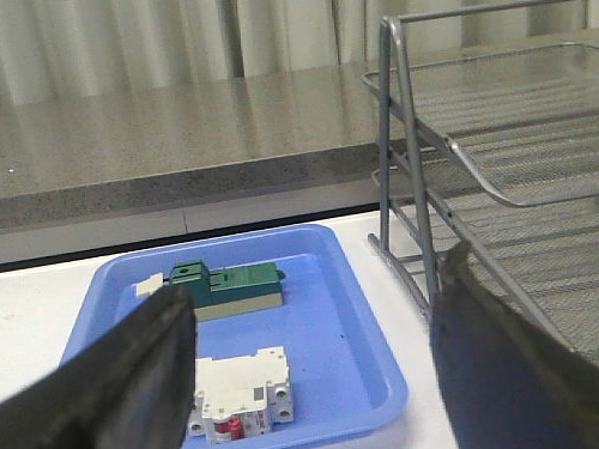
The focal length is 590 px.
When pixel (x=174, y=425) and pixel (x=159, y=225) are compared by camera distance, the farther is pixel (x=159, y=225).
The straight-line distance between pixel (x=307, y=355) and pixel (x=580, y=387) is 18 in.
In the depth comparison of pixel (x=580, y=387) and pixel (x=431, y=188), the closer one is pixel (x=580, y=387).
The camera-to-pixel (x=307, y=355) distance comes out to 20 in.
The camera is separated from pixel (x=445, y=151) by 17 in.
